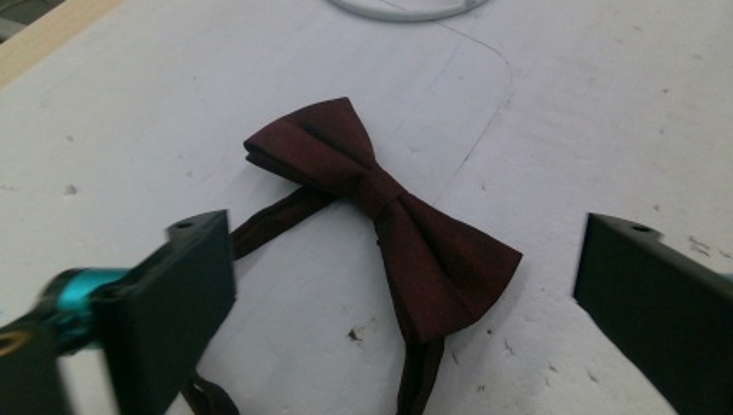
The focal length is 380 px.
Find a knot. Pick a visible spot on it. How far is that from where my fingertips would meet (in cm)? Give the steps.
Where the fingertips would meet: at (398, 232), depth ≈ 11.4 cm
Knot: at (377, 189), depth ≈ 15.0 cm
Forward = object depth - fingertip depth = 15.0 - 11.4 = 3.6 cm
Right of the fingertips ≈ -0.5 cm
Down from the fingertips ≈ -1.5 cm
Total distance = sqrt(forward^2 + right^2 + down^2) = sqrt(3.6^2 + (-0.5)^2 + (-1.5)^2) = 3.9 cm
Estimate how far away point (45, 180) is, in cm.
18.8
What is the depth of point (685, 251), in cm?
15.4
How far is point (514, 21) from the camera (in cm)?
21.5
